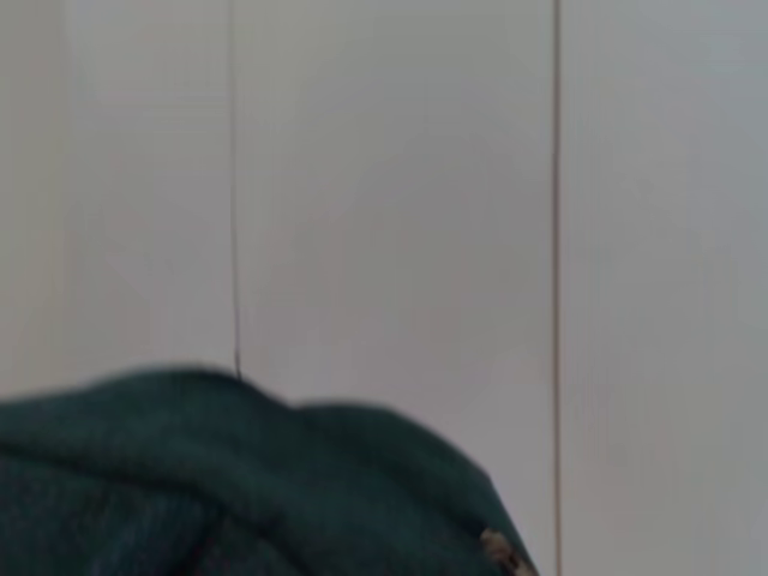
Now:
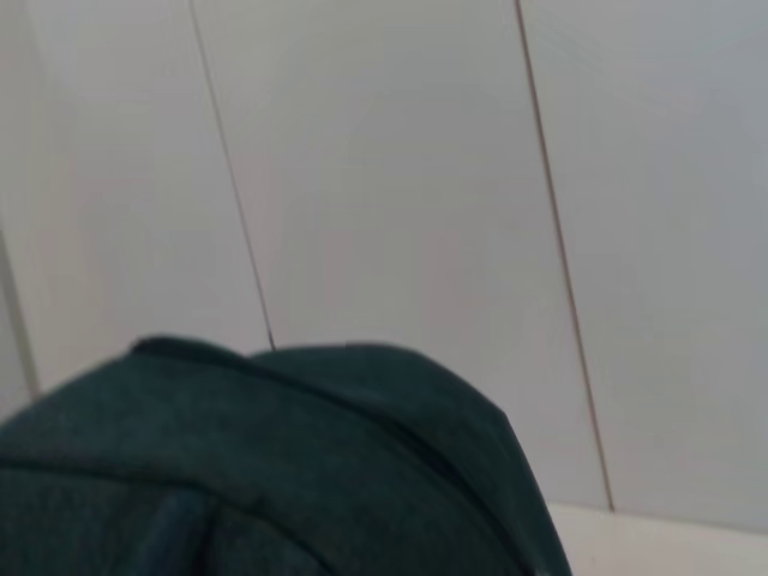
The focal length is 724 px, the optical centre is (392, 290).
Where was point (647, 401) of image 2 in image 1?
[621, 501]
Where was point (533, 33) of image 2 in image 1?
[565, 114]
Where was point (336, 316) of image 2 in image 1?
[312, 358]
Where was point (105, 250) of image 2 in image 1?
[83, 250]
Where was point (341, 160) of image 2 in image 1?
[348, 203]
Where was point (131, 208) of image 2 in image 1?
[120, 212]
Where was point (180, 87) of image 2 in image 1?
[197, 102]
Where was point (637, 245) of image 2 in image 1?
[637, 340]
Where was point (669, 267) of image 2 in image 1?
[665, 368]
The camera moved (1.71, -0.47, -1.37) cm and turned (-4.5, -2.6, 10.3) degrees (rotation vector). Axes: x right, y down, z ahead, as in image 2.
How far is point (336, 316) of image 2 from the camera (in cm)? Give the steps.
In image 1: (312, 358)
Lens distortion: small
Corrected for the turn = (312, 358) rotated by (4.5, 2.6, -10.3) degrees = (354, 311)
Disparity in x = 354 - 336 = 18 px
Pixels from centre = 354 - 392 = -38 px
Depth = (focal length * move right - pixels from centre * move ahead) / disparity = (724 * 1.71 - (-38) * (-1.37)) / 18 = (1238.04 - 52.06) / 18 = 1185.98 / 18 = 65.9 cm
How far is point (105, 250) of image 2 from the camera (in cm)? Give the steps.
In image 1: (83, 250)
Lens distortion: small
Corrected for the turn = (83, 250) rotated by (4.5, 2.6, -10.3) degrees = (113, 247)
Disparity in x = 113 - 105 = 8 px, too small to triangulate
Depth ≈ 101.5 cm
